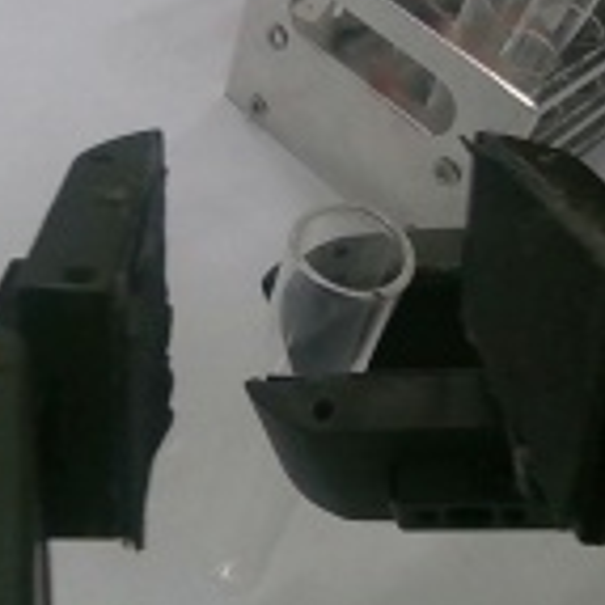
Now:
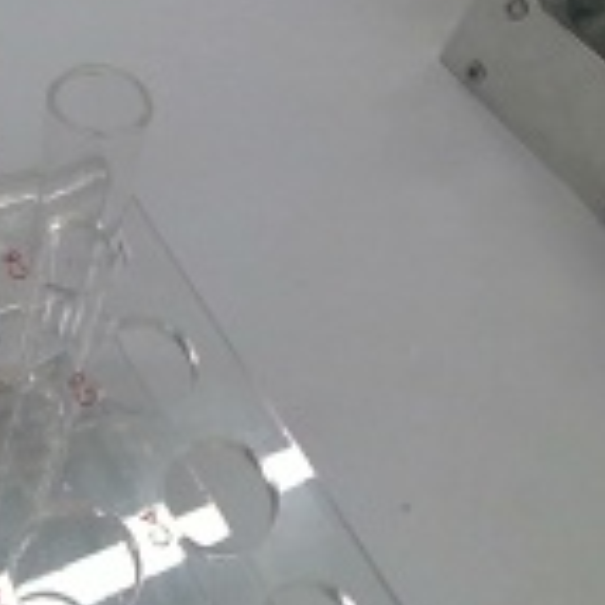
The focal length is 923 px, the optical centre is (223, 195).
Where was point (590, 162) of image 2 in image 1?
[378, 189]
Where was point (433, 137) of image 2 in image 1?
[214, 187]
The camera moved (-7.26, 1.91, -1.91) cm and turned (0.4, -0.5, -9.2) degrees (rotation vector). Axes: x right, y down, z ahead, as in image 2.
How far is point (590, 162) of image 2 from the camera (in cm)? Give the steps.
Match in image 1: (378, 189)
Lens distortion: small
With the camera's turn undone = (378, 189) rotated by (-0.4, 0.5, 9.2) degrees = (385, 221)
Disparity in x = 385 - 590 = -205 px
Pixels from centre = 385 - 223 = 162 px
Depth = (focal length * move right - pixels from centre * move ahead) / disparity = (923 * (-7.26) - 162 * (-1.91)) / (-205) = (-6700.98 - (-309.42)) / (-205) = -6391.56 / (-205) = 31.2 cm
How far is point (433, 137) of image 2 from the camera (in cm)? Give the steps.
Match in image 1: (214, 187)
Lens distortion: small
With the camera's turn undone = (214, 187) rotated by (-0.4, 0.5, 9.2) degrees = (223, 193)
Disparity in x = 223 - 433 = -210 px
Pixels from centre = 223 - 223 = 0 px
Depth = (focal length * move right - pixels from centre * move ahead) / disparity = (923 * (-7.26) - 0 * (-1.91)) / (-210) = (-6700.98 - 0) / (-210) = -6700.98 / (-210) = 31.9 cm
